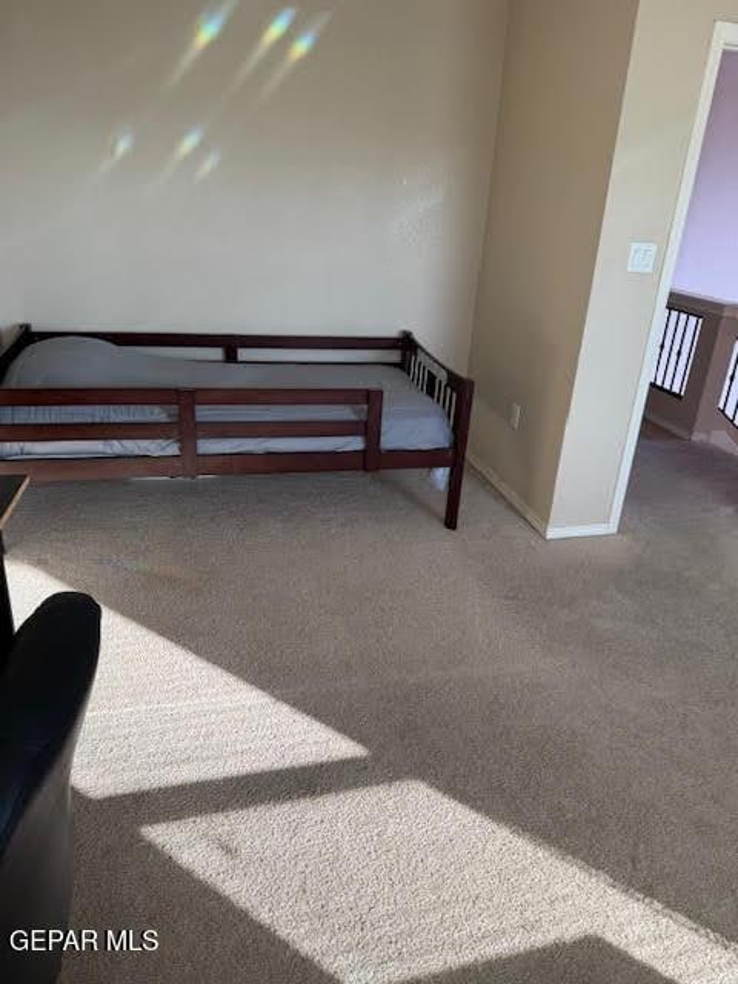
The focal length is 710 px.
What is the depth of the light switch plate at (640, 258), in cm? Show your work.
Opposite edges: (642, 242), (642, 274)
True span ≈ 12.5 cm
Span in pixels = 274 − 242 = 32 px
Depth = focal length × true span ÷ span in pixels = 710 × 12.5 ÷ 32 = 277.3 cm
